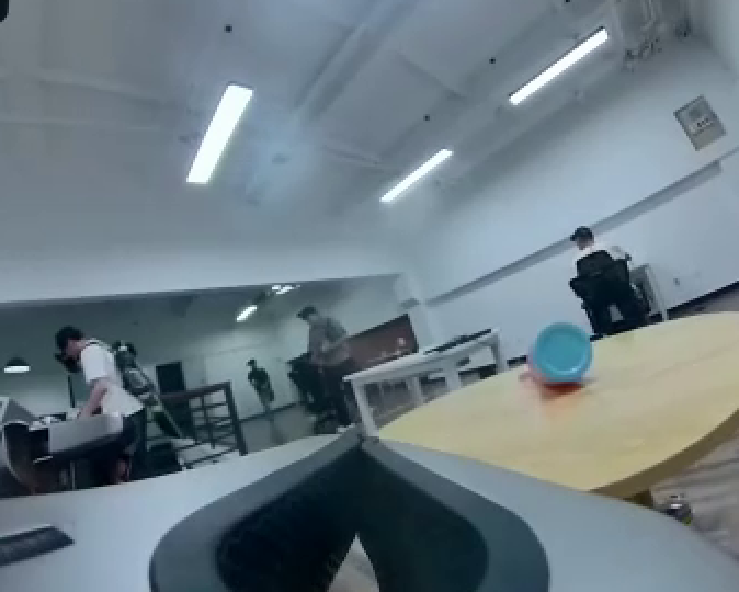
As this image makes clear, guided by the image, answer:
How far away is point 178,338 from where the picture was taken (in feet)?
23.088

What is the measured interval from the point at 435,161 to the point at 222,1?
3.932 metres

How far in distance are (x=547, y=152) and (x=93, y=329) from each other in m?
10.033

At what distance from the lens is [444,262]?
8.061m

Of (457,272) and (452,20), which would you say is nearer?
(452,20)

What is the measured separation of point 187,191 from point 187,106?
6.822 ft

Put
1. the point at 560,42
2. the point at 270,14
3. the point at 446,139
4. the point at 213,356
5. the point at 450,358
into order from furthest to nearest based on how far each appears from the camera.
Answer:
the point at 213,356
the point at 446,139
the point at 560,42
the point at 270,14
the point at 450,358

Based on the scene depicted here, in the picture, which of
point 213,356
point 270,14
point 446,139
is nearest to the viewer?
point 270,14

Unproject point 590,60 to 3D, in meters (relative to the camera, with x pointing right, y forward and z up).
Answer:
(3.793, 4.227, 3.890)

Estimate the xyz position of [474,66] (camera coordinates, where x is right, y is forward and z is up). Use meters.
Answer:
(1.715, 4.472, 3.621)

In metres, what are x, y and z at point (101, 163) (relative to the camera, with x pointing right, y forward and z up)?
(-4.239, 4.111, 2.043)

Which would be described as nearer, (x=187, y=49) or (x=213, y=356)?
(x=187, y=49)

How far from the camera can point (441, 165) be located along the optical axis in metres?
6.930

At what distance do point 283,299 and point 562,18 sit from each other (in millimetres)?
8418

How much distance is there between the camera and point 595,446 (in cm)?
32.7

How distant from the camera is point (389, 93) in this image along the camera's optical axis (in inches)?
184.16

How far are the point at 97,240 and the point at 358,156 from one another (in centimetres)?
489.9

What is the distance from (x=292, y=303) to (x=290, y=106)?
17.594 ft

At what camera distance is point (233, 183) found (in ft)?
19.645

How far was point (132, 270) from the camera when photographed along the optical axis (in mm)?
4818

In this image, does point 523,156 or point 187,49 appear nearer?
point 187,49

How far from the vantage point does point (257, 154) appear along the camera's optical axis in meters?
5.405

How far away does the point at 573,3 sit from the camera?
11.111 feet
